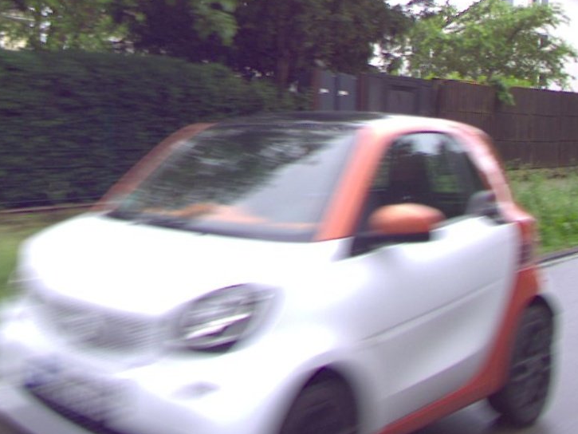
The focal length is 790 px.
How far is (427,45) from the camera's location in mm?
27997

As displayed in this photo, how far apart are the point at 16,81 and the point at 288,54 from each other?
266 inches

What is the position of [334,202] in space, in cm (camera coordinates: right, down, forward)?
(23, -8, 453)

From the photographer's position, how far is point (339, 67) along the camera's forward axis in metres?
15.8

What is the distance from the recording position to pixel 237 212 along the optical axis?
4827 mm

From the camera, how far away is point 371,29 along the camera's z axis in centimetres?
1540

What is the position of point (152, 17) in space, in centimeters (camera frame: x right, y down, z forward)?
(-267, -381, 1541)

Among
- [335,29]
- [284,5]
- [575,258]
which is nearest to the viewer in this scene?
[575,258]

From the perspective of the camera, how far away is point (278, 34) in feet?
48.4

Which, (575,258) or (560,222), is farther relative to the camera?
(560,222)

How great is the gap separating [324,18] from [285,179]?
31.4ft

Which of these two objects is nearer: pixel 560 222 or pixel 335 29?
pixel 560 222

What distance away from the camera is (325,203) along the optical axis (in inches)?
184

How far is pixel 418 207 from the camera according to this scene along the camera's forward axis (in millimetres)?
4312

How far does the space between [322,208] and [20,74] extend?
5.75 metres

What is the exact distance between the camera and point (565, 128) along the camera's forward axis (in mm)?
21589

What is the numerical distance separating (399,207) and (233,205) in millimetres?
1007

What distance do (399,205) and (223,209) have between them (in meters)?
1.00

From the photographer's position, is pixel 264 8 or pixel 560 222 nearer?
pixel 560 222

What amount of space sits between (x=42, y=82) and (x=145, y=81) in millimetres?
1706

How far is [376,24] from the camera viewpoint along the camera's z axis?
50.6 ft

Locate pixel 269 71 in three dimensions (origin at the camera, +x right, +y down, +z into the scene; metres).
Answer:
(-0.37, -2.58, 14.74)

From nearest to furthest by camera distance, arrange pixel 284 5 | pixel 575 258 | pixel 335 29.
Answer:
pixel 575 258 < pixel 284 5 < pixel 335 29
